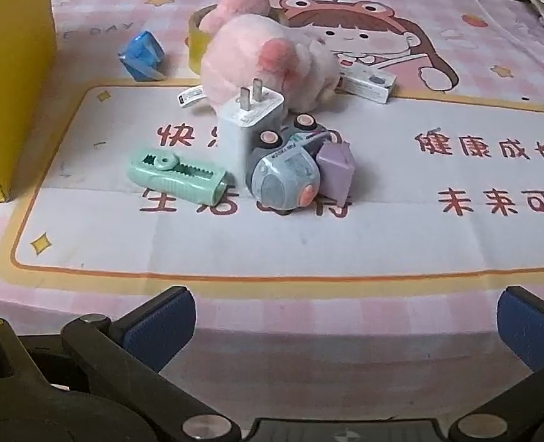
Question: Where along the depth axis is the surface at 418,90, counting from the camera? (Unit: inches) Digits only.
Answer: 15.8

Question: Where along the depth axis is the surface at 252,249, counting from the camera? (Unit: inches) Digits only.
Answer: 10.7

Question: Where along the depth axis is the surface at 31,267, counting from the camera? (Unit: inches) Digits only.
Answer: 9.9

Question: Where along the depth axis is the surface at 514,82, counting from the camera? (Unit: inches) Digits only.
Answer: 17.0

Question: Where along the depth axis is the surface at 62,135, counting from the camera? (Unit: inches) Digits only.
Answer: 13.0

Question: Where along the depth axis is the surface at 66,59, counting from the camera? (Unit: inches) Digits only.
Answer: 15.9

